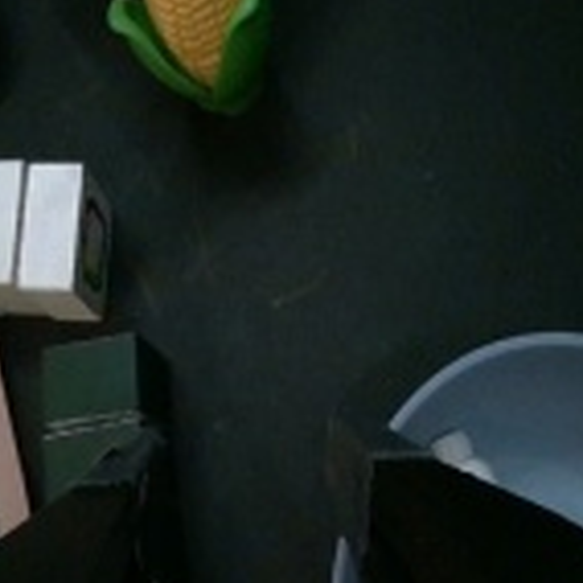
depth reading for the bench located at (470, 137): 259 mm
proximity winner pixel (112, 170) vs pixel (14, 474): pixel (14, 474)
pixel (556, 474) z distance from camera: 221 mm
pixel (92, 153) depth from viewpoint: 281 mm
